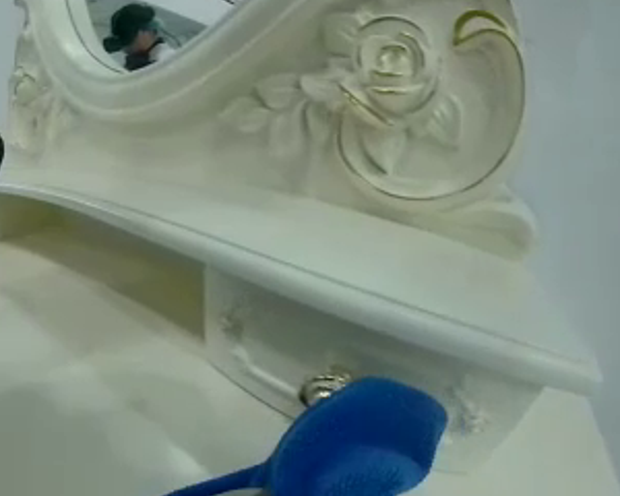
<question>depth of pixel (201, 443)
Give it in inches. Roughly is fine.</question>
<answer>Pixel (201, 443) sits about 5 in away.</answer>
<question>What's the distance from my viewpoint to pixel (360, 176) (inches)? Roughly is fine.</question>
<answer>About 9 in from the camera.</answer>
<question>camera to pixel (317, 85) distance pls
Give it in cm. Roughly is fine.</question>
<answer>Close to 22 cm.</answer>
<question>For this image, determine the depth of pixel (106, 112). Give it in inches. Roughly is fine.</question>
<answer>The camera is 12 in from pixel (106, 112).</answer>
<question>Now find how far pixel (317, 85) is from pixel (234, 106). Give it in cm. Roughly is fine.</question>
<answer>About 7 cm, straight-line.</answer>
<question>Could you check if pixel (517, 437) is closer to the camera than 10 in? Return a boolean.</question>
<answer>true</answer>
